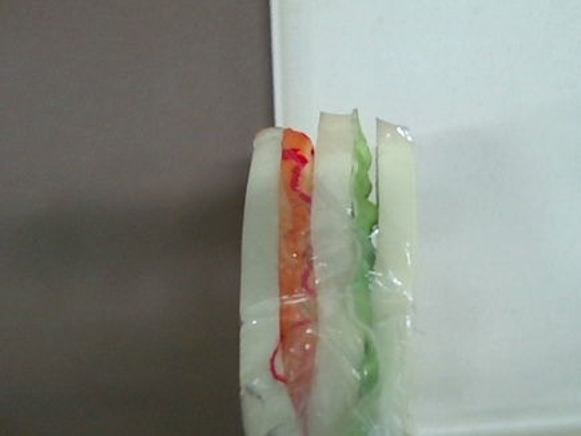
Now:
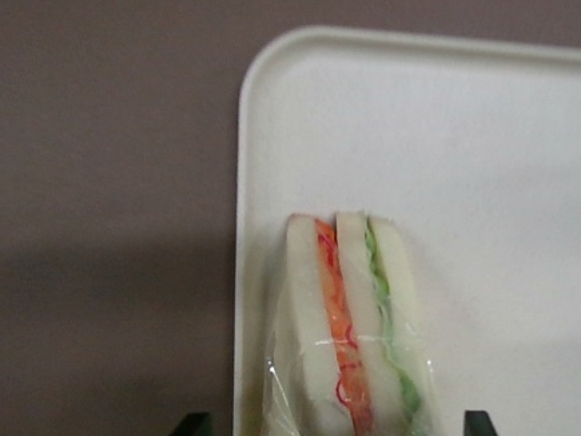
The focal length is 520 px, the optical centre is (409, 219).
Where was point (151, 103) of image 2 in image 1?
out of view
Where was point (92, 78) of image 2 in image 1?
out of view
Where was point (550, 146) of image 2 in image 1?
[572, 9]
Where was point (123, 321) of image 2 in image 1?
[177, 189]
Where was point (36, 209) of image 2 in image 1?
[88, 85]
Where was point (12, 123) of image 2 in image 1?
[57, 2]
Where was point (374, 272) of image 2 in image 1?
moved
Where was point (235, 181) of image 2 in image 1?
[270, 52]
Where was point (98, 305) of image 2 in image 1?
[153, 175]
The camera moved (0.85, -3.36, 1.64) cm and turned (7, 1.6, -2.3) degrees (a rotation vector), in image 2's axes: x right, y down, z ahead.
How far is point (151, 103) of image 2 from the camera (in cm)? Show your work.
In image 1: out of view, so can't triangulate
Depth by eye ≈ 22.4 cm
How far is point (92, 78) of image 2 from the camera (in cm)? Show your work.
In image 1: out of view, so can't triangulate
Depth by eye ≈ 22.0 cm
